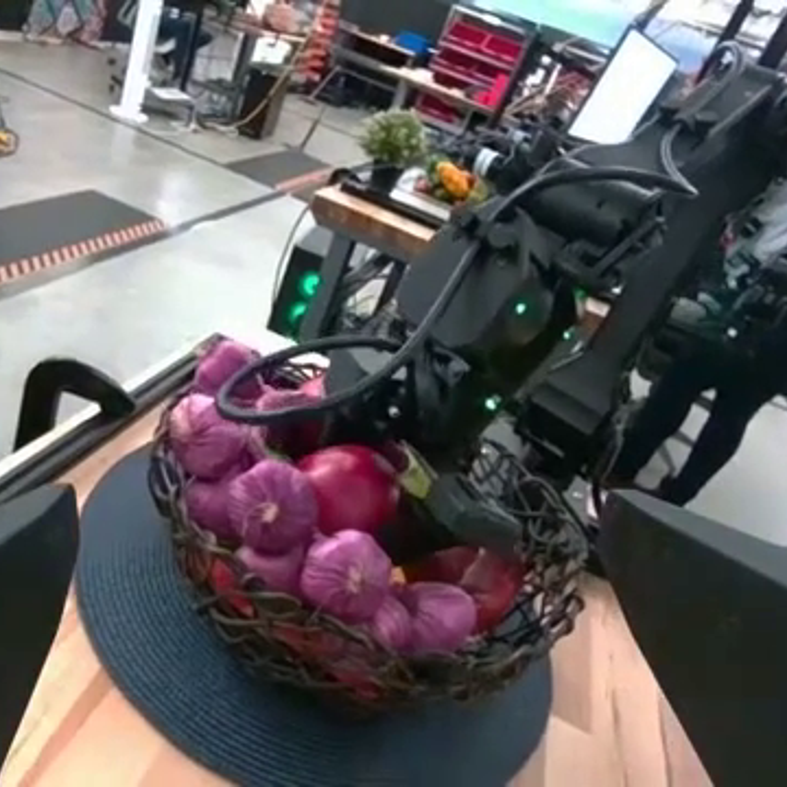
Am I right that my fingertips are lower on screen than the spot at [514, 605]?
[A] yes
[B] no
[B]
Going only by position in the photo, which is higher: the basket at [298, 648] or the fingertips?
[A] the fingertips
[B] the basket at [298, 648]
[A]
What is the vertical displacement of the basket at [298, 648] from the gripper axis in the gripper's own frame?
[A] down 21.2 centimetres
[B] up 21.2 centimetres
[A]
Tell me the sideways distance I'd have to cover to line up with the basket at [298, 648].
Left 0.7 centimetres
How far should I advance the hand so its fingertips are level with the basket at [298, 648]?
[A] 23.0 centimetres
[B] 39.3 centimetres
[A]
